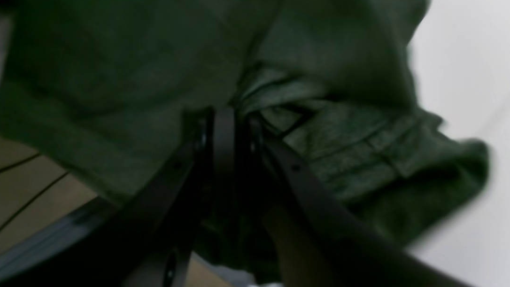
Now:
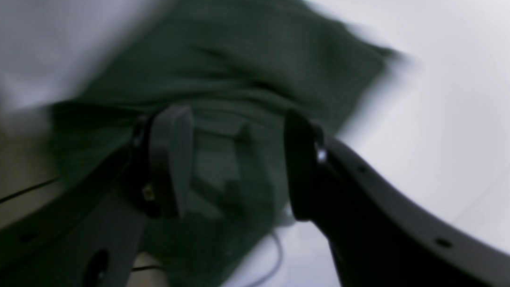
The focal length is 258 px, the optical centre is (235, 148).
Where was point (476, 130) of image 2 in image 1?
[439, 19]
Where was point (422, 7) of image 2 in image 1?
out of view
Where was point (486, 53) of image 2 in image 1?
out of view
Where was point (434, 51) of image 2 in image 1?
out of view
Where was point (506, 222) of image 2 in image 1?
[492, 128]
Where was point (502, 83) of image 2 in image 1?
out of view
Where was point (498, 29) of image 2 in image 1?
out of view
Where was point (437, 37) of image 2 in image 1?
out of view
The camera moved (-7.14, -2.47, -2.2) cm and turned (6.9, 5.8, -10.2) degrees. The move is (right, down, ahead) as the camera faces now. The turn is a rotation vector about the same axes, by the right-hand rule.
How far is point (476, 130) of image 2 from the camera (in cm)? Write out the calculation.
Same point in image 1: (439, 19)
Lens distortion: small
Corrected for the turn = (439, 19) rotated by (-6.9, -5.8, 10.2) degrees = (407, 94)
Parallax in x = 407 − 476 = -69 px
Pixels from centre = 407 − 235 = 172 px
Depth = (focal length × move right − pixels from centre × move ahead) / parallax = (258 × (-7.14) − 172 × (-2.2)) / (-69) = (-1842.12 − (-378.4)) / (-69) = -1463.72 / (-69) = 21.2 cm
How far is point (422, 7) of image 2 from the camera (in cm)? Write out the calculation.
Same point in image 1: out of view, so can't triangulate
Depth by eye ≈ 20.1 cm
